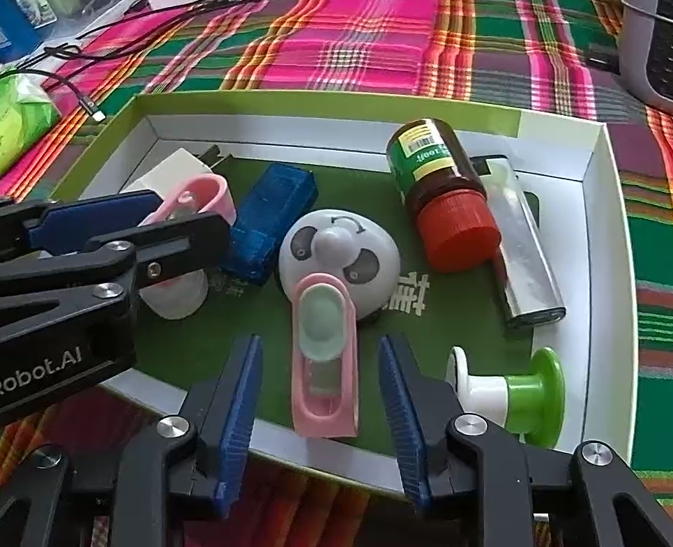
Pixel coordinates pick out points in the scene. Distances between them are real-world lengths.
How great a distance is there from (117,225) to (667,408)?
0.220 meters

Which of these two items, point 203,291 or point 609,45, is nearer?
point 203,291

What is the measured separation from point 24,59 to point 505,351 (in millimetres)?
659

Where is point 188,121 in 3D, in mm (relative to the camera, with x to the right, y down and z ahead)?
(-81, -83, 214)

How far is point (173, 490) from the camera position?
6.7 centimetres

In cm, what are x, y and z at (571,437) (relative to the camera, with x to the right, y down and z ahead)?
(7.8, 5.6, 12.0)

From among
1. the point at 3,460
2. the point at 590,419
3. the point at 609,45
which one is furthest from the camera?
the point at 609,45

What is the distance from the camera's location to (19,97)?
0.252 metres

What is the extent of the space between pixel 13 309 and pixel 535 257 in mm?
157

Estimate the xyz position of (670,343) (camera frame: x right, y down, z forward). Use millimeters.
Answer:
(129, 30, 128)

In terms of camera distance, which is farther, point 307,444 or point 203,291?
point 203,291

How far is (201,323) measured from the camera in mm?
164

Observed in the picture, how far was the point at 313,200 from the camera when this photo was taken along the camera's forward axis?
0.185m

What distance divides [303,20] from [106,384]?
29.0 cm

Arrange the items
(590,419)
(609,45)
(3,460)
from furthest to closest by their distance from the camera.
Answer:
1. (609,45)
2. (3,460)
3. (590,419)

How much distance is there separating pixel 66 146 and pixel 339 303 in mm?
261

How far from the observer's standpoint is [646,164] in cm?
17.4

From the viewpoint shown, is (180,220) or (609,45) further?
(609,45)

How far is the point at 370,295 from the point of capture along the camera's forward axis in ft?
0.475

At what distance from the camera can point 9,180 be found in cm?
25.4

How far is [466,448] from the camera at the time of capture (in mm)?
76

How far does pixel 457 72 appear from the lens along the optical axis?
226 mm

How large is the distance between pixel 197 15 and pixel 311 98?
27.8 centimetres
